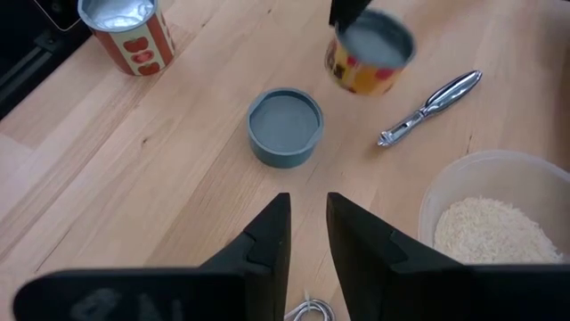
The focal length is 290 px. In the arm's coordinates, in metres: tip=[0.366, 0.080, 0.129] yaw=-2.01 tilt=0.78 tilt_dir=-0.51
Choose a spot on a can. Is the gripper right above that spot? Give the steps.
Can: at (370, 50)
Going straight down, the gripper lands at: (284, 251)
Gap right in the image ~ 0.059 m
Gap up in the image ~ 0.137 m
Image right, in the arm's axes = (cos(yaw), sin(yaw)) = (cos(-2.01), sin(-2.01)) = (-0.425, -0.905)
Image up, in the arm's axes = (-sin(yaw), cos(yaw)) = (0.905, -0.425)
Move = gap right * image right + gap up * image up = 0.059 * (-0.425, -0.905) + 0.137 * (0.905, -0.425) = (0.099, -0.112) m
Target = tip + move = (0.366, 0.080) + (0.099, -0.112) = (0.465, -0.032) m
Length of the move = sqrt(0.099**2 + (-0.112)**2) = 0.149 m
Lined up (within 0.02 m)? 0.149 >= 0.02, so no
